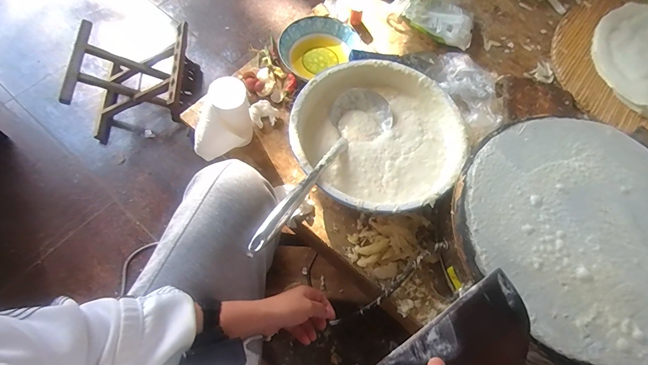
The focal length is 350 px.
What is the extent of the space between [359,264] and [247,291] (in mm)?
186

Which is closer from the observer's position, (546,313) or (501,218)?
(546,313)

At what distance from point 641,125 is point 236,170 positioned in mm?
807

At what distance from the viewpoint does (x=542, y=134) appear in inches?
21.59

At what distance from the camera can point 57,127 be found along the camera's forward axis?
1.170 metres

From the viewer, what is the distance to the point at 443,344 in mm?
347

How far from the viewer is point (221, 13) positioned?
144.4cm

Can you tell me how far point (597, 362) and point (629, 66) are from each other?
0.675 meters

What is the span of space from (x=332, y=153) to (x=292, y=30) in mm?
328

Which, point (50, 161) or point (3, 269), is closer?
point (3, 269)

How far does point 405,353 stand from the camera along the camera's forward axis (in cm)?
36.6

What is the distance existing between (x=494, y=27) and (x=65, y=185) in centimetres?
128.8

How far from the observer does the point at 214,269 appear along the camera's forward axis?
1.564 feet

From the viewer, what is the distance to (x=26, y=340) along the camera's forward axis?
29.1cm

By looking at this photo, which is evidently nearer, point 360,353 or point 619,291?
point 619,291

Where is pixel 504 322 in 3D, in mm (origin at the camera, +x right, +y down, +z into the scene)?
(166, 128, 325)

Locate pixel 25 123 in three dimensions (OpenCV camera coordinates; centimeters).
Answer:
(-98.3, -19.5, 116.8)

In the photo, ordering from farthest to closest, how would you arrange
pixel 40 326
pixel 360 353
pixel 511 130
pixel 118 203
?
1. pixel 118 203
2. pixel 360 353
3. pixel 511 130
4. pixel 40 326

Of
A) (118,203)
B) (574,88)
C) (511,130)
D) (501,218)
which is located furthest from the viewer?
(118,203)

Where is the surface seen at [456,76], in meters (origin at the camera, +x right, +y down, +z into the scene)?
(0.279, -0.223, 0.746)

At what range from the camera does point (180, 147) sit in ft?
3.848

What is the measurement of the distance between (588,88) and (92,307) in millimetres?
958

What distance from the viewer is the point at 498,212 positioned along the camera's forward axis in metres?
0.492
